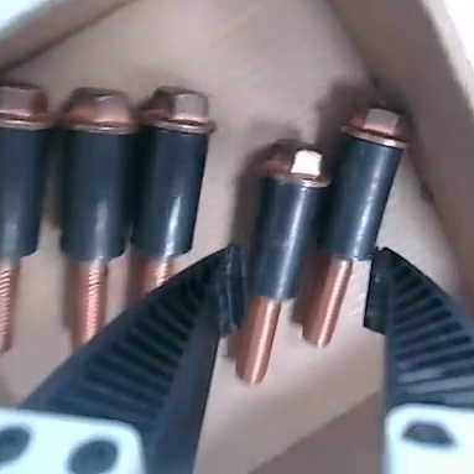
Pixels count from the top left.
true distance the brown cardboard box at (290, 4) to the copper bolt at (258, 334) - 96 millimeters
